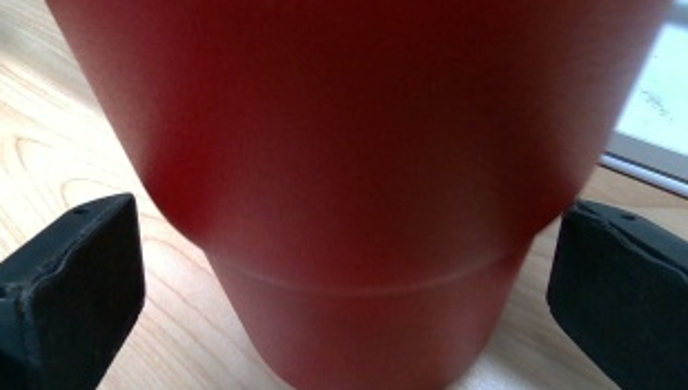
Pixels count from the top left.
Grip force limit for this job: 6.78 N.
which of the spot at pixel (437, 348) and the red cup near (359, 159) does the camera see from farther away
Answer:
spot at pixel (437, 348)
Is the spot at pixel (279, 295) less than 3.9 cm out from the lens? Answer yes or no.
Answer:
no
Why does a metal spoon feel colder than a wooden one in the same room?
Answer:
Metal conducts heat away from your hand faster than wood does.
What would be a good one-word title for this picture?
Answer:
Grasp
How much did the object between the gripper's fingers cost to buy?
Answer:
The photo gives no way to tell its price.
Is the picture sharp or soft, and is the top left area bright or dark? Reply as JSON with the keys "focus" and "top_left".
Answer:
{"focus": "soft", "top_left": "bright"}
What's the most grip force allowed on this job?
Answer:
6.78 N
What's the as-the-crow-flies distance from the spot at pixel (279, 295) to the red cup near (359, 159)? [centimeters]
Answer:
3.7
